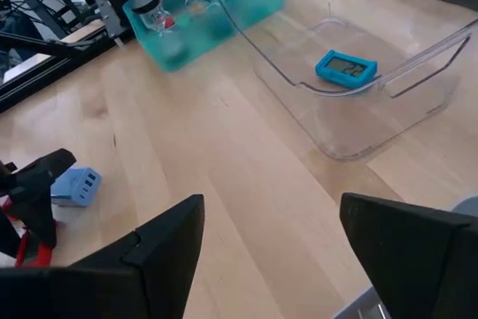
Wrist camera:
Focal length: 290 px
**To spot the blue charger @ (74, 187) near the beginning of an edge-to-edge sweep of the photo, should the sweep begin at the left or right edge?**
left

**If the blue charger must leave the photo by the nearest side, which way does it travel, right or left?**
left

